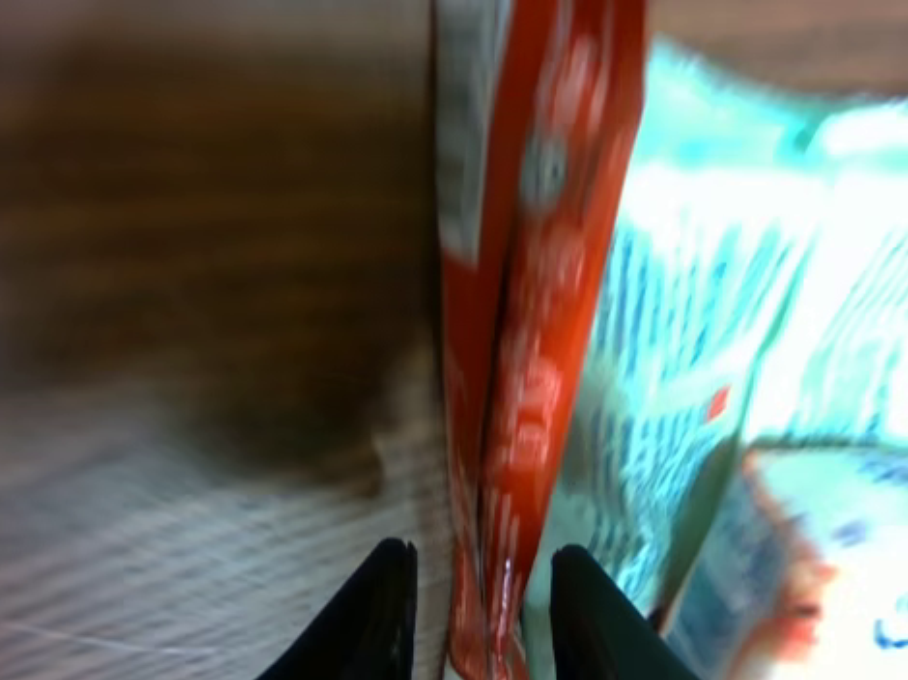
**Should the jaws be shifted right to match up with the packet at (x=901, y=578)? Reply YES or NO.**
YES

